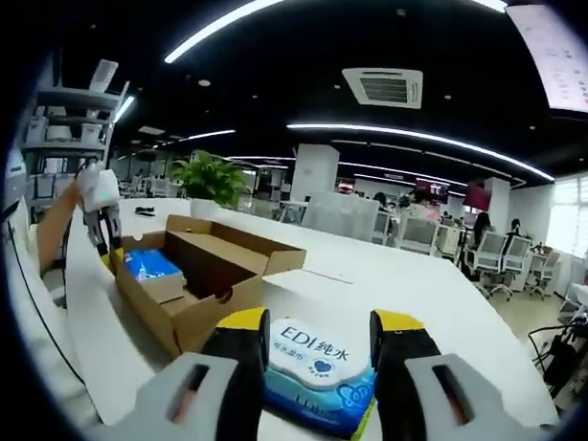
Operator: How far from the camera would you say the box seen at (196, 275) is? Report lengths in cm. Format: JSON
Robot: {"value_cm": 34}
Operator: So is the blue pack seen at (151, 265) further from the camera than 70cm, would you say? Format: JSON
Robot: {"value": false}
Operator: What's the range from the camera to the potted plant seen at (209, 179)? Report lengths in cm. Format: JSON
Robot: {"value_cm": 81}
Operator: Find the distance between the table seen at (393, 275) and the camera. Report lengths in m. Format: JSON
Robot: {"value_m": 0.58}
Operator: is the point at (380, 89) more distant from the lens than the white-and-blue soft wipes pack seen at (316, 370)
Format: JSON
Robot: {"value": true}
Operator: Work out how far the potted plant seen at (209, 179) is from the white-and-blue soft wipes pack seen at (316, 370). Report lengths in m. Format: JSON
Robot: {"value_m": 0.84}
